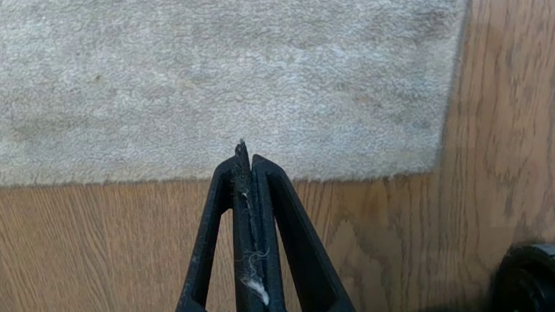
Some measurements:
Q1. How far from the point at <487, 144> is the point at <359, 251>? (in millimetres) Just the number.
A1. 174

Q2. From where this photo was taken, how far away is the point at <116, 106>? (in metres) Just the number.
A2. 0.448

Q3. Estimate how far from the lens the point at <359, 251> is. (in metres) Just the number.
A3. 0.550

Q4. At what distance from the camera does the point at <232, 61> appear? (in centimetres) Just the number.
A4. 44.6

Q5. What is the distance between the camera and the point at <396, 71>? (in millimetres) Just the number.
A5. 457

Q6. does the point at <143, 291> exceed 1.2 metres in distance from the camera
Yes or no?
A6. No

